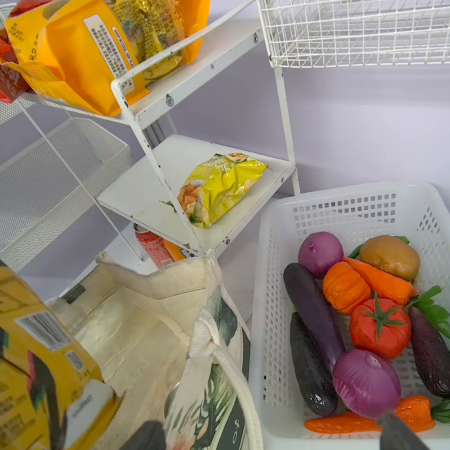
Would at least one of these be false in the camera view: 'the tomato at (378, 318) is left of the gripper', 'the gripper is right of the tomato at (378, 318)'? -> yes
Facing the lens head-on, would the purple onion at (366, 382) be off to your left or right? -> left
